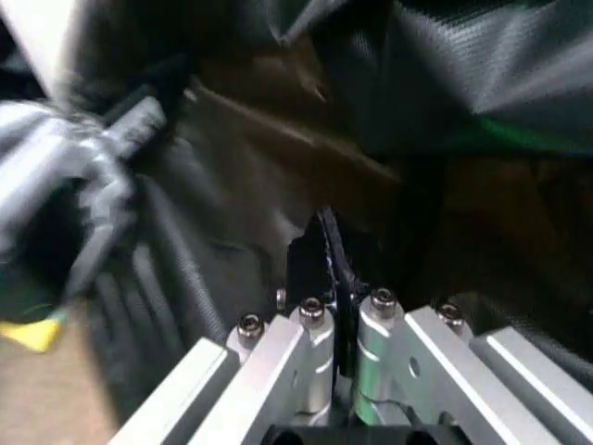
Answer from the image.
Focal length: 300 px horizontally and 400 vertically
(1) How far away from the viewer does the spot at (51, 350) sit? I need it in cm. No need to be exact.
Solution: About 50 cm
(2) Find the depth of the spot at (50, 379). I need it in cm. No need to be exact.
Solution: About 48 cm
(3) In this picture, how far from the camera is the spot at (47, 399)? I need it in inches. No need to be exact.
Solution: About 18 in
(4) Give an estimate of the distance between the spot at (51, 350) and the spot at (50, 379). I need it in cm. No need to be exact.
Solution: About 4 cm
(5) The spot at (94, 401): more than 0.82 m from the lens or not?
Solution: No
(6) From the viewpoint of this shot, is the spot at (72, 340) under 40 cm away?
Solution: No
